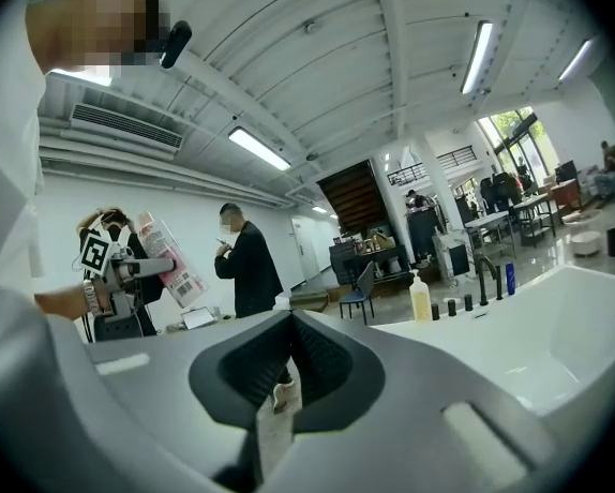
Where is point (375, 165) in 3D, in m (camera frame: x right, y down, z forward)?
(1.500, -1.723, 3.147)

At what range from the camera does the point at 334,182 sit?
3.793 metres

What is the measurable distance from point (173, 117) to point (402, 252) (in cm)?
332.9

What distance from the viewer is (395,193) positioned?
3095 mm

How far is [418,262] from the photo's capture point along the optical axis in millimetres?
2786

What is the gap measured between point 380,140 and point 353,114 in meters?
1.013

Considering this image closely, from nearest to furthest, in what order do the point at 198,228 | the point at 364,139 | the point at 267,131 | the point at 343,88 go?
the point at 343,88 → the point at 267,131 → the point at 198,228 → the point at 364,139

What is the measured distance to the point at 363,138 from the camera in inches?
103.84

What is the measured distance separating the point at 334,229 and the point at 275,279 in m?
6.407

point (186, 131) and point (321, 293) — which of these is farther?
point (321, 293)

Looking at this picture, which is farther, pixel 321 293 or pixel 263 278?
pixel 321 293

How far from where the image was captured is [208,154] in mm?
1925

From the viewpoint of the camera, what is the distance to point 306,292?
3.842 m

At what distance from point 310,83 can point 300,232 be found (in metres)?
4.161

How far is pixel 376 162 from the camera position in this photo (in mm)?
2967

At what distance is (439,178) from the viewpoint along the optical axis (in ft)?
7.513

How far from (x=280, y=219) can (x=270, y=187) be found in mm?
1038

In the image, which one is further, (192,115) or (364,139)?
(364,139)

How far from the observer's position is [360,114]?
195.9cm

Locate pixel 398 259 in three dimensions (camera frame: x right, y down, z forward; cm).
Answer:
(179.5, 28.5, 303.5)

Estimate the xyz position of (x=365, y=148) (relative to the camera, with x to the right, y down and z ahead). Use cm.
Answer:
(116.4, -187.8, 275.2)

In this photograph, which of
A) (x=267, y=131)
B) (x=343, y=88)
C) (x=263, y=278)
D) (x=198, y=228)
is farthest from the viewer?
(x=198, y=228)

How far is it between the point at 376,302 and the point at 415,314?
1993 mm
